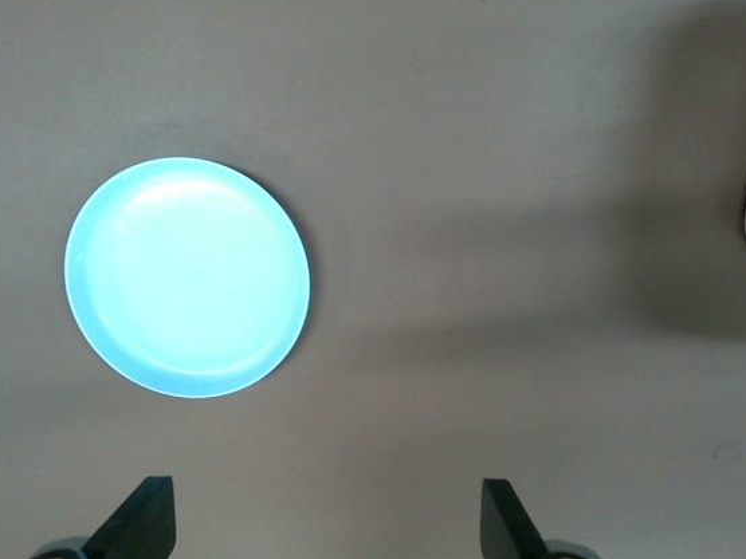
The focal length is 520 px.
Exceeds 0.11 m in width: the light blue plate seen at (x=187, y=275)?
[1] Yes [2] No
1

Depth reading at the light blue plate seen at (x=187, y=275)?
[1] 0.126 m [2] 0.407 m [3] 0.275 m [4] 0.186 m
2

